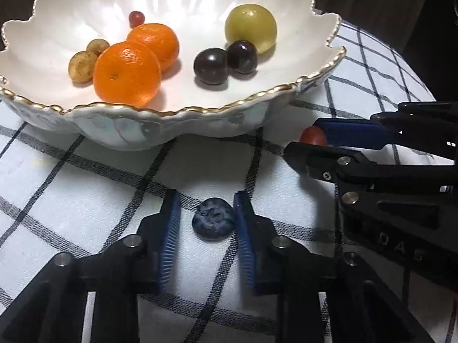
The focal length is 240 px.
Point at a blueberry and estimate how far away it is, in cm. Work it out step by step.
Position in the image: (214, 216)
Edge pixels: (213, 197), (213, 240)
Span in pixels = 240 - 197 = 43 px
Physical span: about 2.1 cm
Depth = focal length * physical span / span in pixels = 240 * 2.1 / 43 = 11.7 cm
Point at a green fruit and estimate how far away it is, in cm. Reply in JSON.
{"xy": [248, 21], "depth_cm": 17.5}
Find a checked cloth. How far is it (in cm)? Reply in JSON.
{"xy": [10, 171], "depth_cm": 12.8}
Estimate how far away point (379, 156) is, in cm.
14.5
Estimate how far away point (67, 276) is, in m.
0.058
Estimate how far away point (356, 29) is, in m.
0.286
